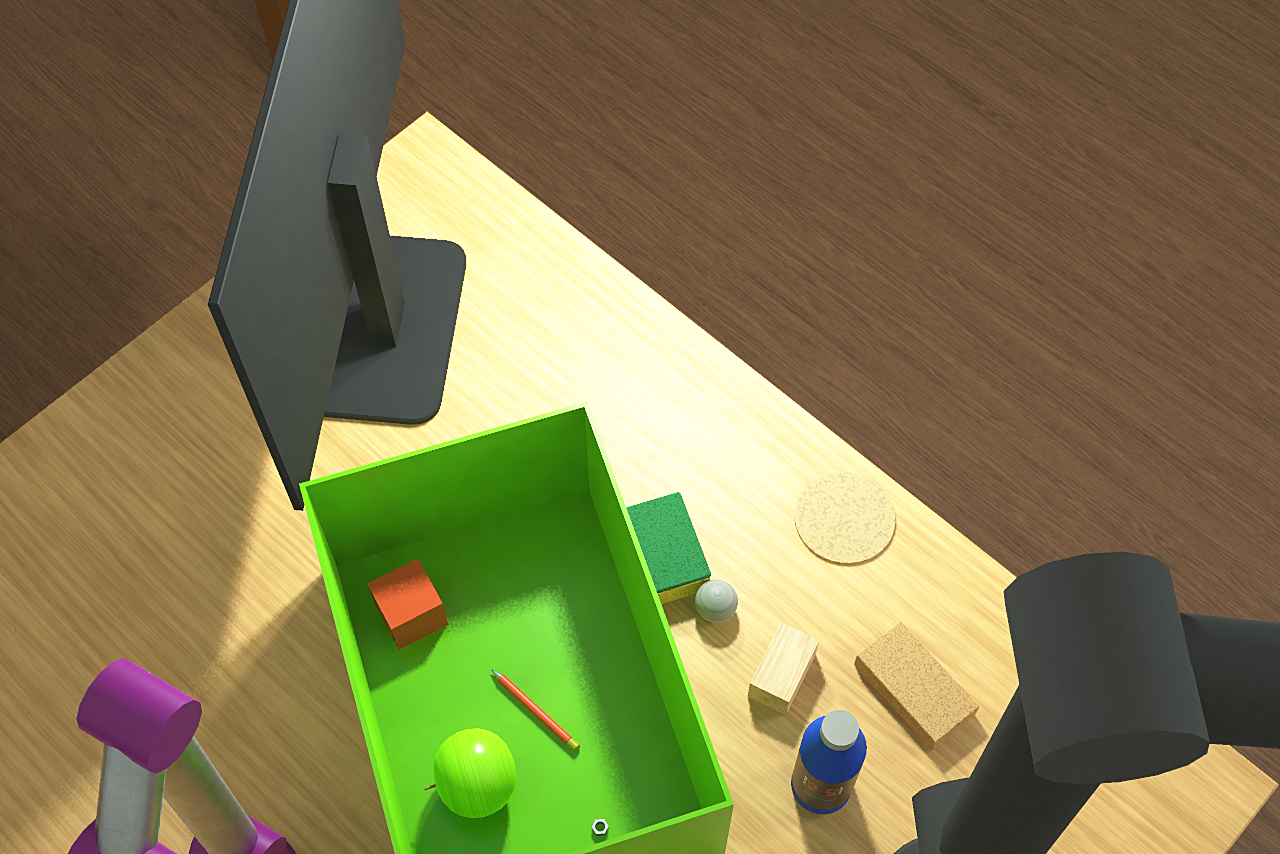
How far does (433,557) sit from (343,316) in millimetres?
243

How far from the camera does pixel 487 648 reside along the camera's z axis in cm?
151.9

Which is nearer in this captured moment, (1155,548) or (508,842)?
(508,842)

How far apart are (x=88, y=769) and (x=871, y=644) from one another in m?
0.712

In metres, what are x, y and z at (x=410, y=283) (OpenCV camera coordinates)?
(-0.238, -0.149, 1.705)

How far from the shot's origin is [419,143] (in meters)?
1.805

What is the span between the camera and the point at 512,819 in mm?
1443

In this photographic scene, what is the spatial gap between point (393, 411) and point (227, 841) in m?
0.513

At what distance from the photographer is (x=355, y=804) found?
145.2 centimetres

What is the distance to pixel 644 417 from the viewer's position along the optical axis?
5.381 ft

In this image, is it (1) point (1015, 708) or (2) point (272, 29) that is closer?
(1) point (1015, 708)

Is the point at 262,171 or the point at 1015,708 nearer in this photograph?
the point at 1015,708

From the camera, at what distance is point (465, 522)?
1.569 meters

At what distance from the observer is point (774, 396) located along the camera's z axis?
1652mm

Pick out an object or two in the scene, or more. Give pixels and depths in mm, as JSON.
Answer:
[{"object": "block", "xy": [783, 668], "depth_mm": 1476}, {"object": "ball", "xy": [716, 601], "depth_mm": 1504}]

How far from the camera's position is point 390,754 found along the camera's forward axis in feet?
4.826

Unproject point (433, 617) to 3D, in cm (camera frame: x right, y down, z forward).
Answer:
(-18.8, 17.4, 150.1)

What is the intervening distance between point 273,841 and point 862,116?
177.2 cm
